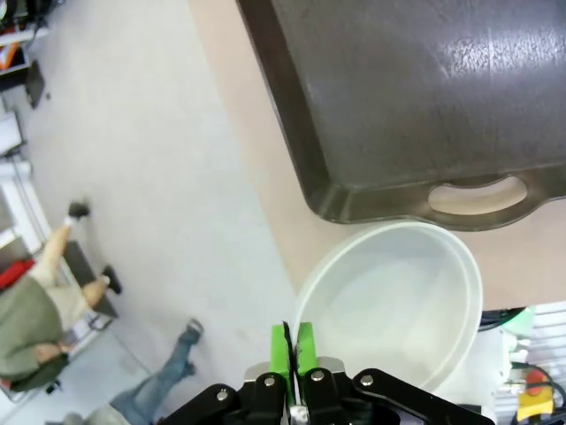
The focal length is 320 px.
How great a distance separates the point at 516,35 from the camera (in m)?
0.147

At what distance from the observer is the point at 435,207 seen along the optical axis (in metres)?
0.240

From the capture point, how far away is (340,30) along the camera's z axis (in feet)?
0.669

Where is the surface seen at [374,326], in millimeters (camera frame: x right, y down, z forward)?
(56, 61, 171)

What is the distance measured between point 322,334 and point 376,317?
0.033 m

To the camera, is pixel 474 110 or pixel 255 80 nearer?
pixel 474 110

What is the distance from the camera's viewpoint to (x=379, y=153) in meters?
0.239

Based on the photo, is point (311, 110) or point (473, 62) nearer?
point (473, 62)

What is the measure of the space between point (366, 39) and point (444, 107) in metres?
0.074

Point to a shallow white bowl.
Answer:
[398,300]

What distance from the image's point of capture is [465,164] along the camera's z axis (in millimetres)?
209

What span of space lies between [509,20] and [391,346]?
23.0cm

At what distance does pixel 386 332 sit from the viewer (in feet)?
0.563

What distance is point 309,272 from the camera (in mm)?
314

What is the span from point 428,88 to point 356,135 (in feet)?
0.223

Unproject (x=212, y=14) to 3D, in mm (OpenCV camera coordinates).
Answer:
(-56, -182, 242)

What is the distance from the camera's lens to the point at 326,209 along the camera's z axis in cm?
27.0
